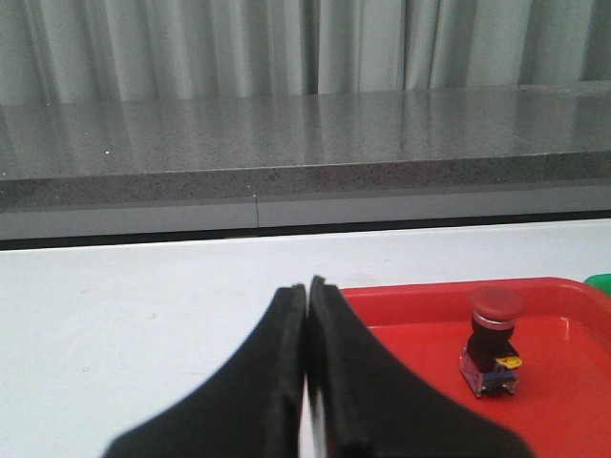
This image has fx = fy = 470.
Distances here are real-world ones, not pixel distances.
Distance between point (179, 322) and point (41, 39) please
Tell me briefly. -> ~96.3 centimeters
which is nearer, point (558, 395) or point (179, 322)
Tell me briefly. -> Going with point (558, 395).
Between point (41, 39) and point (502, 414), which is nearer the lens? Tell me briefly. -> That's point (502, 414).
In this picture, how far from the camera is point (479, 18)? Tell me briefly. -> 120.2 centimeters or so.
Give me the direct distance from point (442, 43) to point (479, 18). Tell me briefly. -> Roughly 12.1 centimeters.
Estimate depth: point (442, 43). Tell me briefly. -> 118.6 centimeters or so.
Give me the depth of point (246, 99). Tell me briefly. -> 114.1 centimeters from the camera.
